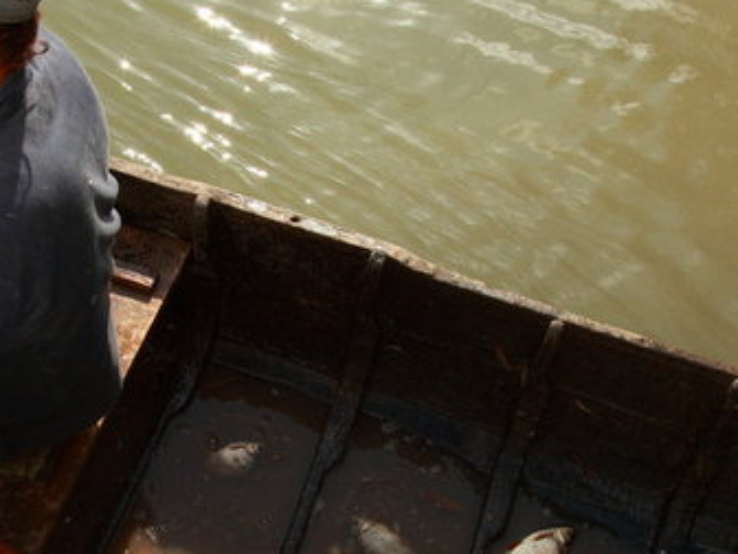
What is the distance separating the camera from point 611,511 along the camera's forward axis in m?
4.45

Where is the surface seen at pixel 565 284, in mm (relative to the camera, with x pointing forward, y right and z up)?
(6669, 1183, -52)

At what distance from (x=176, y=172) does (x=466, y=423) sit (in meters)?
3.06

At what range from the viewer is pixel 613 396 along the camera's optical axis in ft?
14.1

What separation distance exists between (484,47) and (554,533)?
4.52 metres

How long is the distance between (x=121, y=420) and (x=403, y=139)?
3705 mm

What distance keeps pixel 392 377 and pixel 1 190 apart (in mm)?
2318

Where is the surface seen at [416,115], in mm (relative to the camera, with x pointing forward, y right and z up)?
(7439, 312, 1088)

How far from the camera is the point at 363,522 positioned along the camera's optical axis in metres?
4.27

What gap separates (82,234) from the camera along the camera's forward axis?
2770mm

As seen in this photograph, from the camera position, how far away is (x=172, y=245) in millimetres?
4363

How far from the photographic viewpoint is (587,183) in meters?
7.19

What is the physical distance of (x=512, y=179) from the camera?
716 cm

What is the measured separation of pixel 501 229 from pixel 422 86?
4.35 ft

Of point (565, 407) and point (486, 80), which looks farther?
point (486, 80)

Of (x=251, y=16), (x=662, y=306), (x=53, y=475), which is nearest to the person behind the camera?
(x=53, y=475)

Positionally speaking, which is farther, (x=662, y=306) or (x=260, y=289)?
(x=662, y=306)

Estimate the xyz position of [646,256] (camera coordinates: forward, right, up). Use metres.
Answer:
(6.86, 1.71, 0.12)

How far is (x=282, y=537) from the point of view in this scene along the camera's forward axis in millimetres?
4166

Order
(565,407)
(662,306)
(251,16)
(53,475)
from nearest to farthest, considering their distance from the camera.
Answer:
(53,475) → (565,407) → (662,306) → (251,16)

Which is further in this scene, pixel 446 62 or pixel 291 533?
pixel 446 62

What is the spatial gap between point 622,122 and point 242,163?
2.63 meters

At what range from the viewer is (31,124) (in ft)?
8.83
